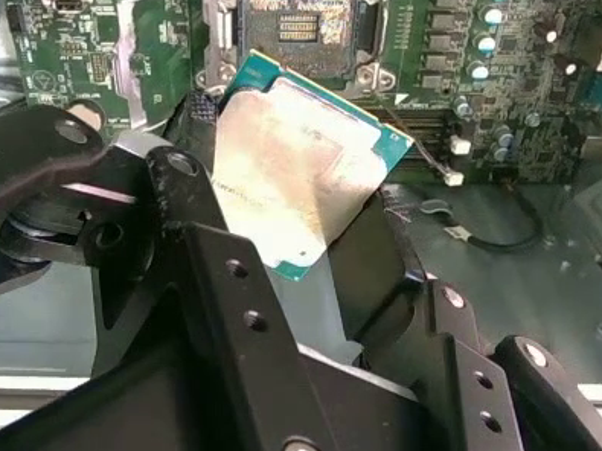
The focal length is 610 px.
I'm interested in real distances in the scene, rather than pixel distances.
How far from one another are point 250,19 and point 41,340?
174 millimetres

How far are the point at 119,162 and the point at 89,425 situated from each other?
0.198ft

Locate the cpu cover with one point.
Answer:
(130, 47)

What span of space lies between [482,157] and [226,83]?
149mm

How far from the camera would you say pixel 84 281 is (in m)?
0.273

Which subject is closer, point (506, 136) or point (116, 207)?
point (116, 207)

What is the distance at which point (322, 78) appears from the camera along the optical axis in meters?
0.311

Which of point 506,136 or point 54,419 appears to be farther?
point 506,136

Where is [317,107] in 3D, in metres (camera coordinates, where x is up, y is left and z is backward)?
(0.026, -0.004, -0.136)

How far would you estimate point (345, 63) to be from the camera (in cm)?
30.4

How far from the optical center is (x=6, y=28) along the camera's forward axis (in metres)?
0.298

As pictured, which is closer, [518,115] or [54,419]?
[54,419]

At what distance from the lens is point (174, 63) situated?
302 millimetres

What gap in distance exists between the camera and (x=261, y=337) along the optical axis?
0.076 meters

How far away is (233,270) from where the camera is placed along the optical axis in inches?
3.43

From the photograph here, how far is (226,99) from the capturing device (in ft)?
0.444

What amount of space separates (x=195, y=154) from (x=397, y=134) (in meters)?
0.048

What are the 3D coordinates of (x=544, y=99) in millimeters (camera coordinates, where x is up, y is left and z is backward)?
(66, -127, -327)
